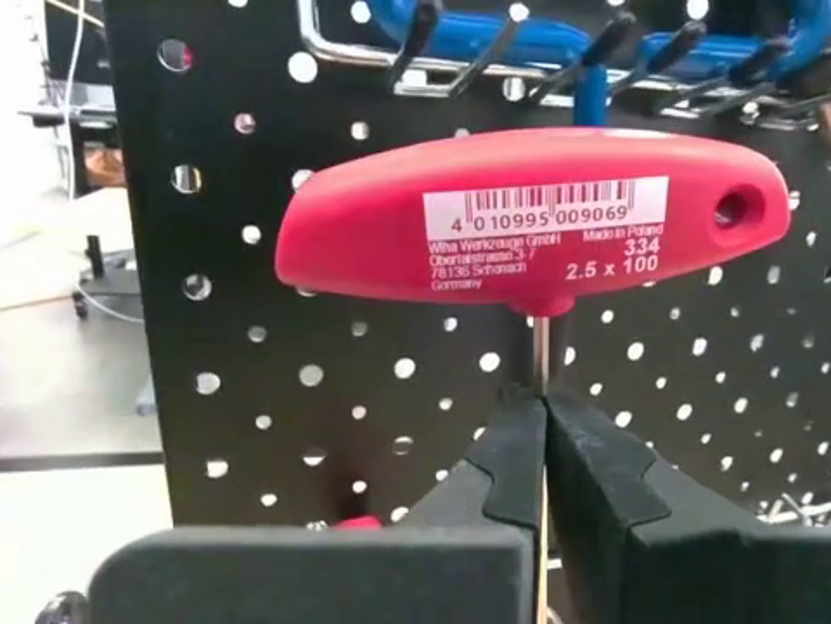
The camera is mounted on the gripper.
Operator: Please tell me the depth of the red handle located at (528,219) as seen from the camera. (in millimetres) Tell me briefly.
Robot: Looks like 82 mm.
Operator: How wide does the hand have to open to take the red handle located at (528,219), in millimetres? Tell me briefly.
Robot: My estimate is 28 mm.
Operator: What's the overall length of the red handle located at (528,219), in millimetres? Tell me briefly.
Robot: About 80 mm, I think.
